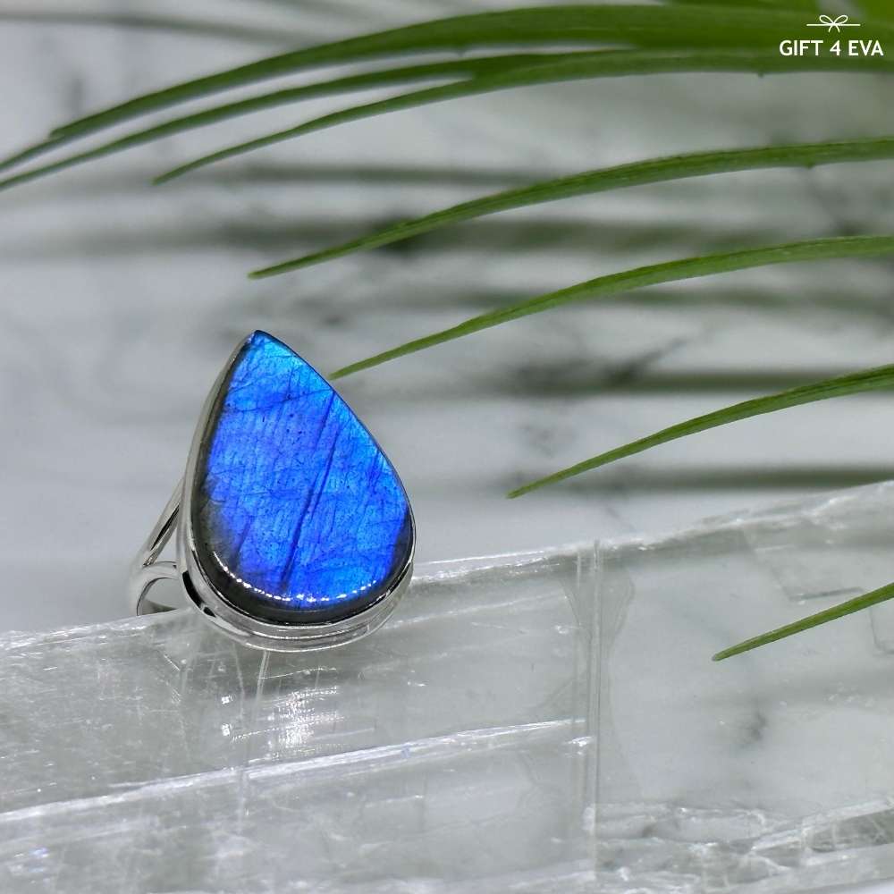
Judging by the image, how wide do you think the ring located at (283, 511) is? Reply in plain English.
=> From the image, the width of the ring located at (283, 511) is estimated at 22 mm.
